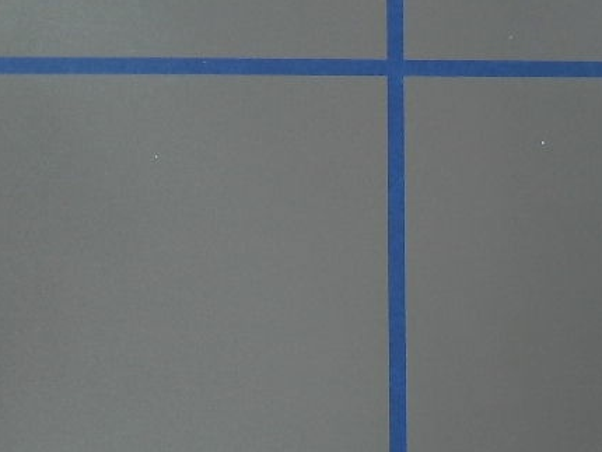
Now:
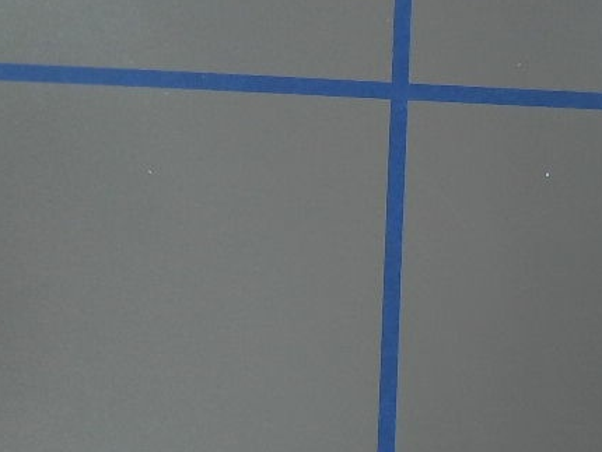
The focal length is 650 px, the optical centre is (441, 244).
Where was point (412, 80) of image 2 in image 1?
[407, 56]
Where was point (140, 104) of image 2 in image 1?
[143, 91]
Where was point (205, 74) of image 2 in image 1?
[205, 60]
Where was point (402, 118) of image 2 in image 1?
[399, 94]
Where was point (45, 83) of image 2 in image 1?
[50, 74]
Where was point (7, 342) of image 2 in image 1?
[23, 328]
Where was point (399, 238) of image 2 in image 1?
[402, 211]
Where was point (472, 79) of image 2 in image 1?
[465, 53]
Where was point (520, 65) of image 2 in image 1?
[511, 37]
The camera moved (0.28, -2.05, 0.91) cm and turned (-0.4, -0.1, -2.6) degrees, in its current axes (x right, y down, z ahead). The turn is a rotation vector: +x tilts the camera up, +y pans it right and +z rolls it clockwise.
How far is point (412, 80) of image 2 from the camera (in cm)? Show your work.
Match in image 1: (407, 56)
Lens distortion: small
Without the rotation = (407, 56) rotated by (0.4, 0.1, 2.6) degrees = (417, 50)
Shift in y = 50 - 80 = -30 px
Pixels from centre = 50 - 244 = -194 px
Depth = (focal length × move down - pixels from centre × move ahead) / shift = (650 × (-2.05) - (-194) × 0.91) / (-30) = (-1332.5 - (-176.54)) / (-30) = -1155.96 / (-30) = 38.5 cm
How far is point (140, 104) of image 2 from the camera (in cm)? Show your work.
Match in image 1: (143, 91)
Lens distortion: small
Without the rotation = (143, 91) rotated by (0.4, 0.1, 2.6) degrees = (151, 73)
Shift in y = 73 - 104 = -31 px
Pixels from centre = 73 - 244 = -171 px
Depth = (focal length × move down - pixels from centre × move ahead) / shift = (650 × (-2.05) - (-171) × 0.91) / (-31) = (-1332.5 - (-155.61)) / (-31) = -1176.89 / (-31) = 38.0 cm
